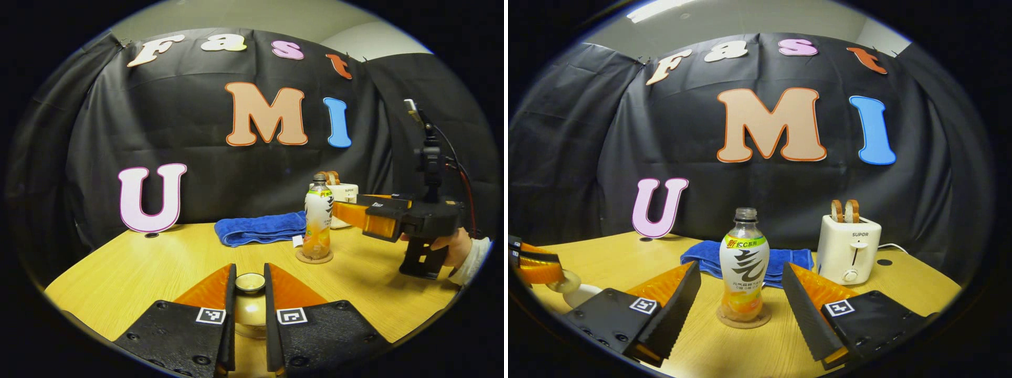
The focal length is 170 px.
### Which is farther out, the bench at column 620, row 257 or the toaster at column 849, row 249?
bench

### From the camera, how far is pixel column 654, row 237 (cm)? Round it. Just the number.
55

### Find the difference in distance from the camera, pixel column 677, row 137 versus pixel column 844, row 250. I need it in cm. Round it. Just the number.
32

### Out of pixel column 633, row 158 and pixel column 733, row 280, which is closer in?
pixel column 733, row 280

